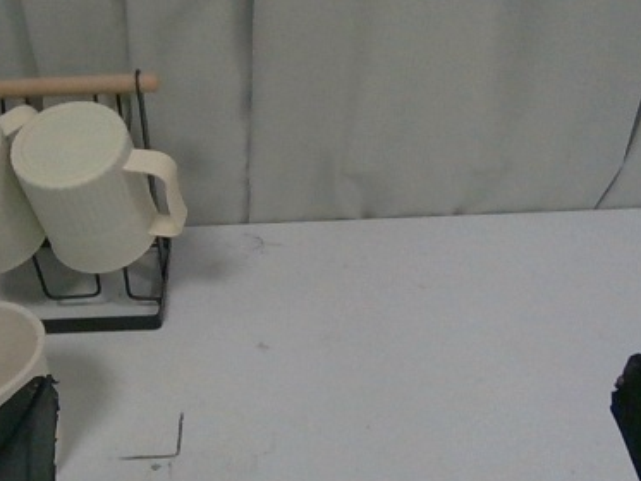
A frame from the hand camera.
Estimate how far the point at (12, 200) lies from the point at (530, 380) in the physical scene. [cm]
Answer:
36.2 cm
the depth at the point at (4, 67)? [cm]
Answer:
51.2 cm
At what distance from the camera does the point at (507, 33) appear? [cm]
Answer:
54.1 cm
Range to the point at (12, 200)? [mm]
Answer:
423 mm
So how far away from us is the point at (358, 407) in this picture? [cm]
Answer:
44.8 cm
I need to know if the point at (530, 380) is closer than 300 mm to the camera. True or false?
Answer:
false
